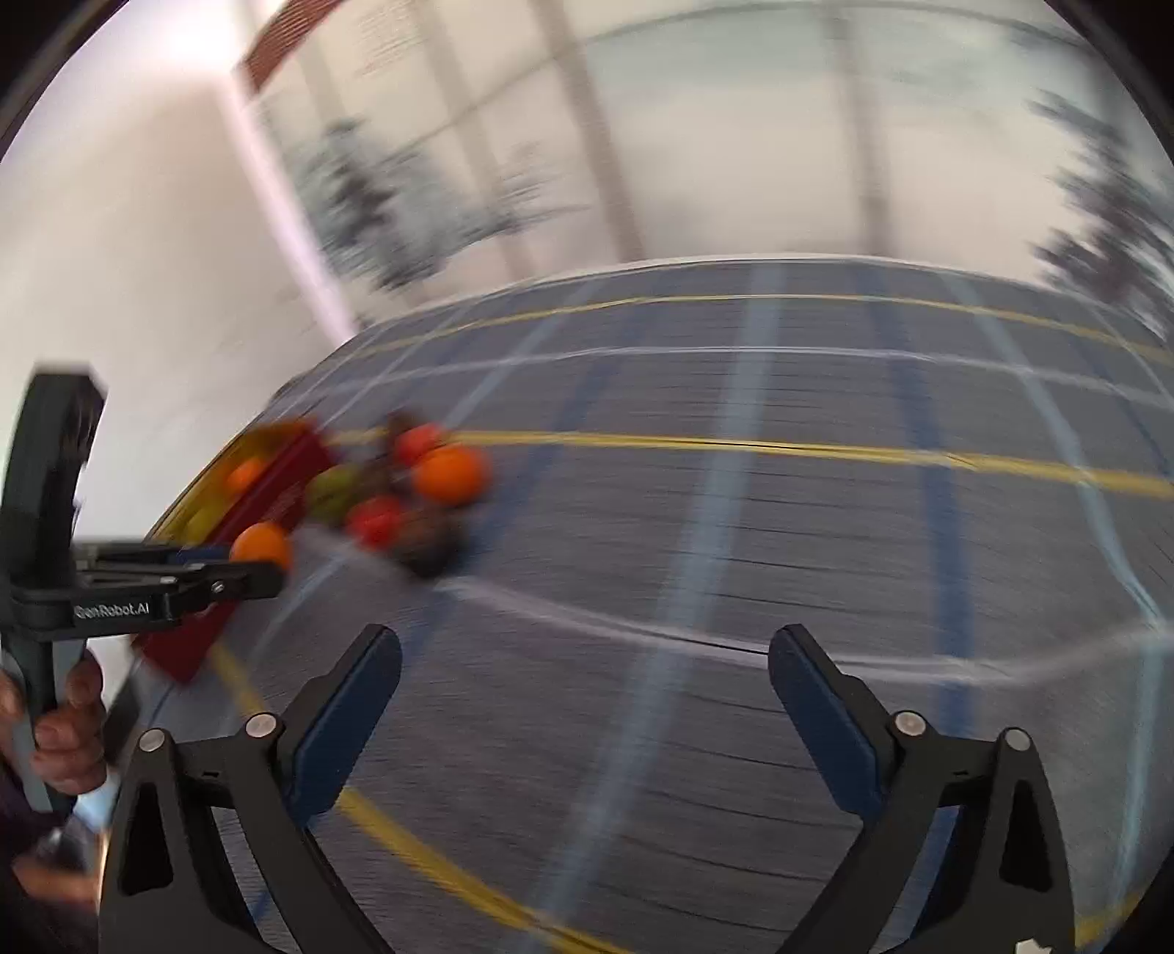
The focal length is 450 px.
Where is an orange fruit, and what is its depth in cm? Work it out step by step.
Location: (450, 475)
Edge pixels: (417, 463), (488, 486)
Apparent size = √((488 − 417)² + (486 − 463)²) = 75 px
Actual size ≈ 4.2 cm
Distance from the camera = focal length × actual size ÷ apparent size = 450 × 4.2 ÷ 75 = 25.2 cm
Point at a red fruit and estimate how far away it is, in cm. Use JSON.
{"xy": [373, 521], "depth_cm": 21.9}
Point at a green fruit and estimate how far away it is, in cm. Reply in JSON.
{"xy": [332, 492], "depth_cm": 25.7}
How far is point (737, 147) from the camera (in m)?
0.578
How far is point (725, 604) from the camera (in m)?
0.157
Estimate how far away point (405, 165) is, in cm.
103.2
